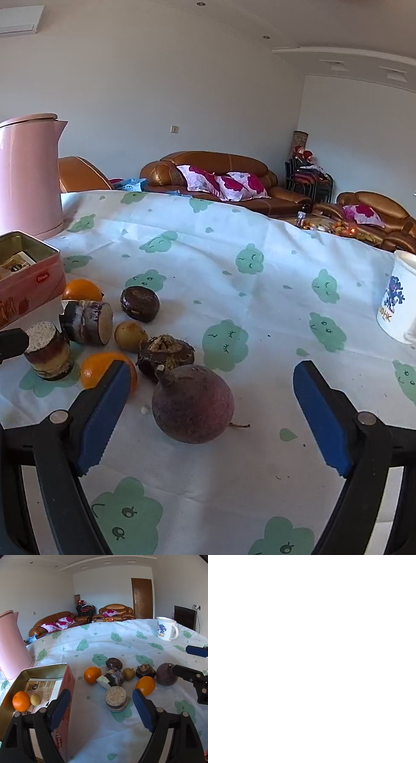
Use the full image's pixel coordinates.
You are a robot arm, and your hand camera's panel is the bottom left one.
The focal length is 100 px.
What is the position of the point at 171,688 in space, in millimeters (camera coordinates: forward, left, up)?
(166, -144, -60)

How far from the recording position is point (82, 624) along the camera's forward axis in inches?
111.69

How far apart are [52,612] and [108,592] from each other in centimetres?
248.1

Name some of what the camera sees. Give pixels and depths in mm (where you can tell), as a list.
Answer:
- round layered cake (116, 701): 131 mm
- small yellow-brown fruit (35, 699): 146 mm
- pink tin (65, 683): 160 mm
- table (120, 644): 347 mm
- pink kettle (6, 646)
- orange (21, 701): 126 mm

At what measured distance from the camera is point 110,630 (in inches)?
16.52

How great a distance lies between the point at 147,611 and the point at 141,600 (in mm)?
542

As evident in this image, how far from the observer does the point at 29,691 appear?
185mm

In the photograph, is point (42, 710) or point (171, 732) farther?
point (171, 732)

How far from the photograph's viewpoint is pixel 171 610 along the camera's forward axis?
2.131 m

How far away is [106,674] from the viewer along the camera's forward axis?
0.176 meters

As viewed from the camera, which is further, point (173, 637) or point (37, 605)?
point (37, 605)

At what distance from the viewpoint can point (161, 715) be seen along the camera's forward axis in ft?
0.192

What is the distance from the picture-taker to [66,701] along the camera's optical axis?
9.0 cm

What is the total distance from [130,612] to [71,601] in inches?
101.11

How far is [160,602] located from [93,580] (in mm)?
2936

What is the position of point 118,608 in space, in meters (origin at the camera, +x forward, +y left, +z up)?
(3.399, -0.572, 1.954)

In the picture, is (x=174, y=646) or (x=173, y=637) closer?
(x=174, y=646)

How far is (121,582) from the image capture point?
10.406 feet
